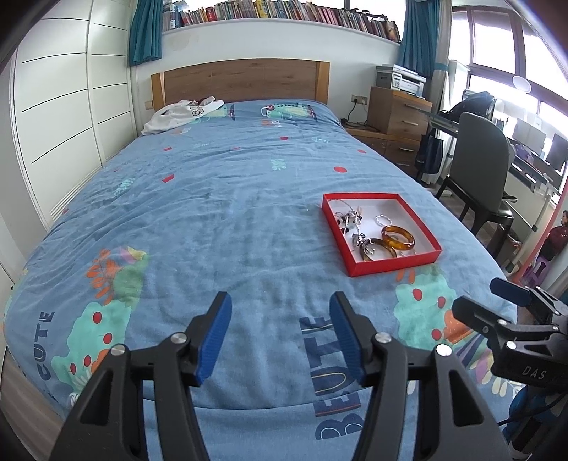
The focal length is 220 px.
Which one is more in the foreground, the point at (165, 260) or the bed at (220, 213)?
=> I'd say the point at (165, 260).
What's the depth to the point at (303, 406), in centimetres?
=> 20.8 cm, roughly.
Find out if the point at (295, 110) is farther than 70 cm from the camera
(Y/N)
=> Y.
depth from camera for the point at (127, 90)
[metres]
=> Approximately 1.272 m.
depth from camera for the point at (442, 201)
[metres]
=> Around 1.602 m.
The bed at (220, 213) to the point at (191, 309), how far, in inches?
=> 9.1 in or so.
